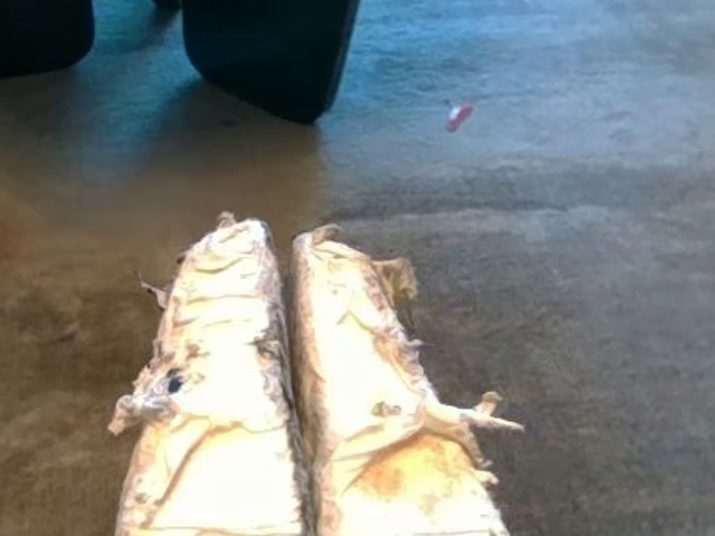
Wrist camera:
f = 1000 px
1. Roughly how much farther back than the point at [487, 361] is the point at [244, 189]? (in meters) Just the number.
0.17
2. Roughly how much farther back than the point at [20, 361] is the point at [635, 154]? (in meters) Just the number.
0.34
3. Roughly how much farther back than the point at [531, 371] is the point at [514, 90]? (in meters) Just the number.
0.38
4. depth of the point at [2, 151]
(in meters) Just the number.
1.22
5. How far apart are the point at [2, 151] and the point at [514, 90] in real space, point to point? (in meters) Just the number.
0.68
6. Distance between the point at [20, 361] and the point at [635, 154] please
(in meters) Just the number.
0.79
